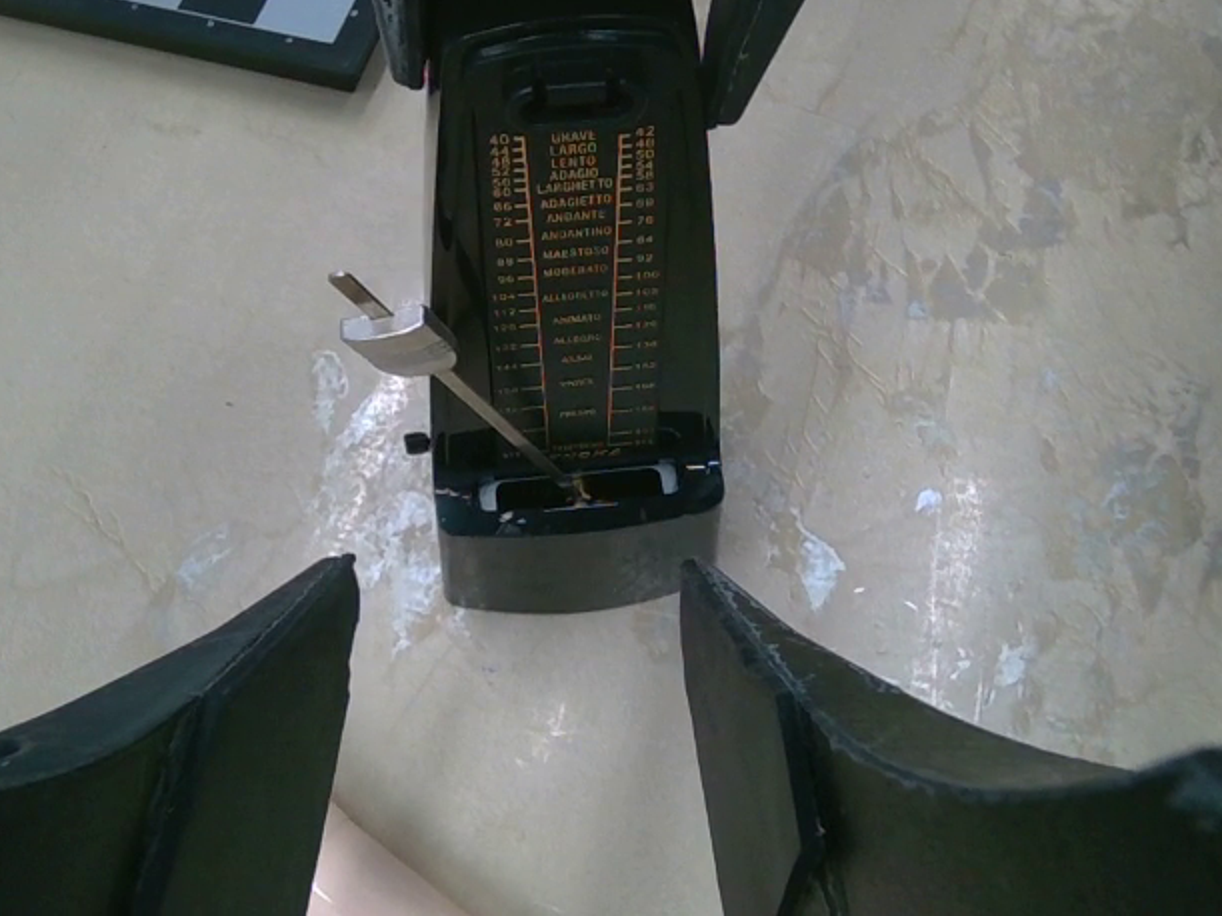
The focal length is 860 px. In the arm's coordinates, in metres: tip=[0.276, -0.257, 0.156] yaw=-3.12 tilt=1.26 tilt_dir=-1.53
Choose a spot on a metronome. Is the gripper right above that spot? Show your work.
Metronome: pixel (573, 357)
Spot straight below the gripper: (556, 695)
Gap right in the picture: about 0.009 m
Gap up in the picture: about 0.051 m
Picture right, in the arm's axes = (cos(yaw), sin(yaw)) = (cos(-3.12), sin(-3.12)) = (-1.000, -0.022)
Picture up, in the arm's axes = (-sin(yaw), cos(yaw)) = (0.022, -1.000)
Move = gap right * picture right + gap up * picture up = 0.009 * (-1.000, -0.022) + 0.051 * (0.022, -1.000) = (-0.008, -0.051) m
New position = tip + move = (0.276, -0.257) + (-0.008, -0.051) = (0.268, -0.308) m
Length of the move = sqrt((-0.008)^2 + (-0.051)^2) = 0.052 m
Lined up (within 0.02 m)? 0.052 >= 0.02, so no
